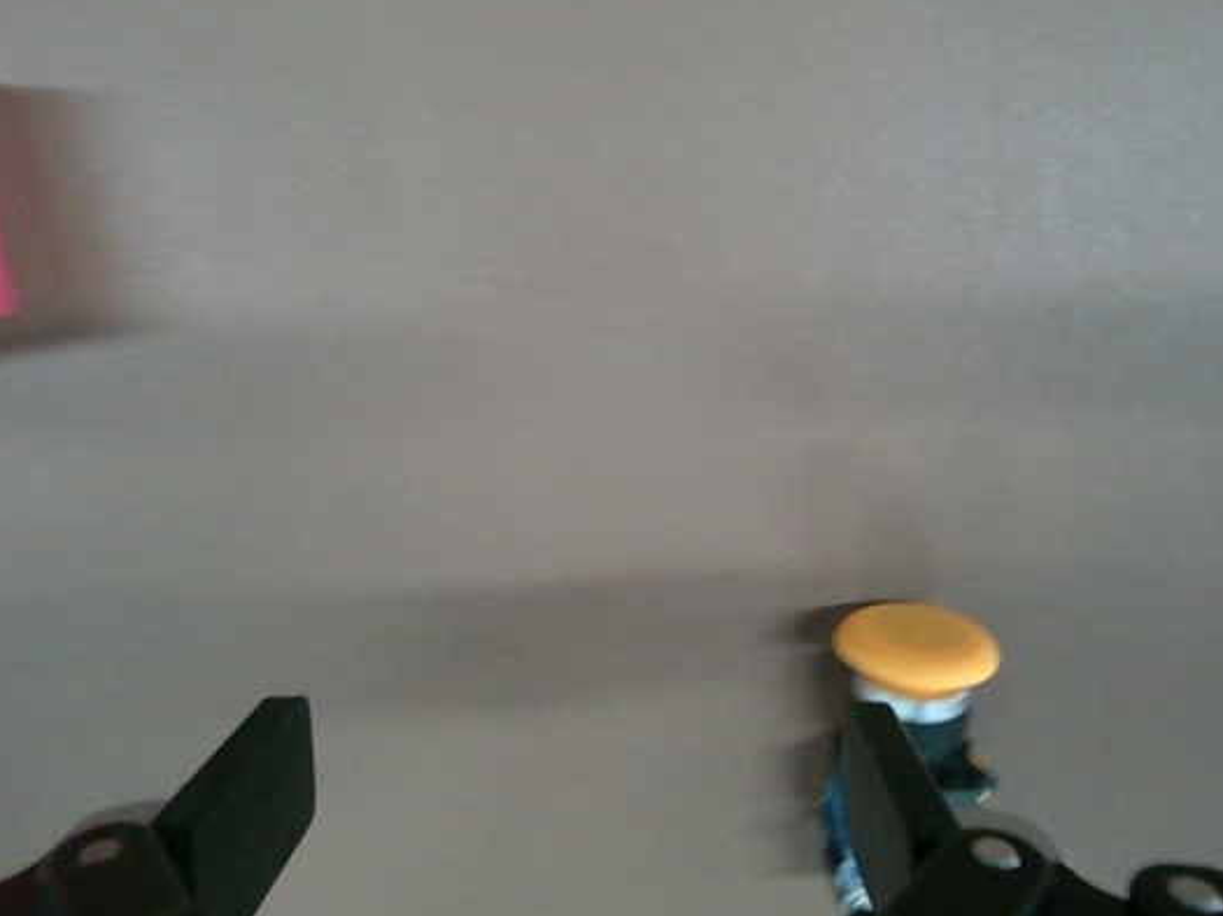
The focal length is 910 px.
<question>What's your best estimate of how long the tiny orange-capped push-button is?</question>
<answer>About 1.6 inches</answer>
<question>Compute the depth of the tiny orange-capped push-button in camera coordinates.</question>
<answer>About 8.7 inches</answer>
